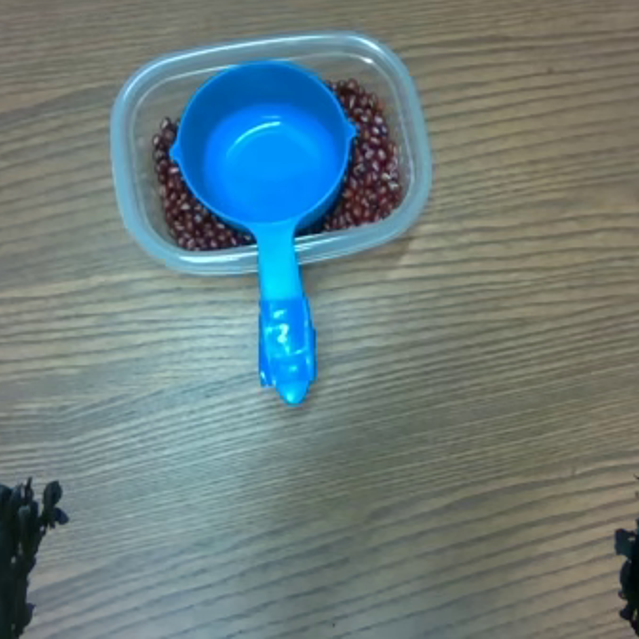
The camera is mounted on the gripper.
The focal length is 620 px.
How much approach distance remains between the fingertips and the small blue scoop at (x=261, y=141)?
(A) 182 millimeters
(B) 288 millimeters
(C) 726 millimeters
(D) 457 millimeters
(B) 288 millimeters
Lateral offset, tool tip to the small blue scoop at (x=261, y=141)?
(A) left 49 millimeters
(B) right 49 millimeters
(A) left 49 millimeters
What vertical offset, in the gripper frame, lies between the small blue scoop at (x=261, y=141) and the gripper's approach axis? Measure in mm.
Up 3 millimeters
